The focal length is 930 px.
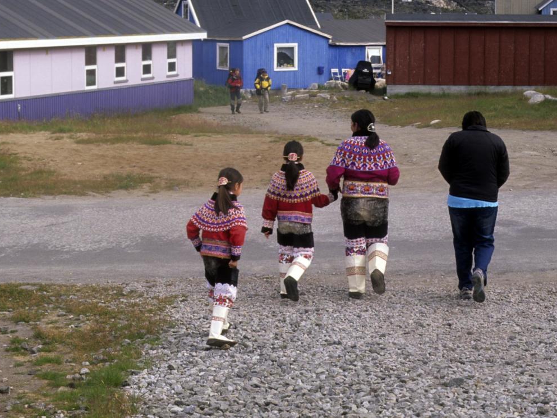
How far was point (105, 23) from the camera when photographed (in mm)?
31599

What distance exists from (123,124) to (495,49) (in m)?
15.6

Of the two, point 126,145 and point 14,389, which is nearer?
point 14,389

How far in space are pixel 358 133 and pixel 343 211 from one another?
0.76 m

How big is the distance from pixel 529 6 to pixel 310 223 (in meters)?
48.3

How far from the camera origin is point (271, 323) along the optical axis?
25.7ft

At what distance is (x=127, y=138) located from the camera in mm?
20968

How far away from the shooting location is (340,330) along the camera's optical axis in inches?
299

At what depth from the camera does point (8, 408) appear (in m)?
5.88

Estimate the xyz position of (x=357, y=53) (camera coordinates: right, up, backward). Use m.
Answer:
(4.01, 7.96, -47.59)

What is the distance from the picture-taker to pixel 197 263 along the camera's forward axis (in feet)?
34.2

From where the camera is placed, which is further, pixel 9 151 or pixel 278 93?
pixel 278 93

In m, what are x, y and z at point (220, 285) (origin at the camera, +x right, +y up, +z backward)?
(-0.45, -0.60, -7.34)

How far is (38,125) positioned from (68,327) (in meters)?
16.2

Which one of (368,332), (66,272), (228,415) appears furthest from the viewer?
(66,272)

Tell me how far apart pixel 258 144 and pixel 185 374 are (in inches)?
566

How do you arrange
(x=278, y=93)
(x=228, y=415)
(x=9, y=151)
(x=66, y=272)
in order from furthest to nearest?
(x=278, y=93) → (x=9, y=151) → (x=66, y=272) → (x=228, y=415)

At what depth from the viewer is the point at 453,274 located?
32.1ft

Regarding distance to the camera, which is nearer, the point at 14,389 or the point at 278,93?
the point at 14,389

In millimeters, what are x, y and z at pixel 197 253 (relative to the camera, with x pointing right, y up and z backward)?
(-951, -525, -10923)

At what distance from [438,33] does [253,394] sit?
2979cm

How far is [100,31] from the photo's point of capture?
30.4 m

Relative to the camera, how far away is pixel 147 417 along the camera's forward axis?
5.66 m
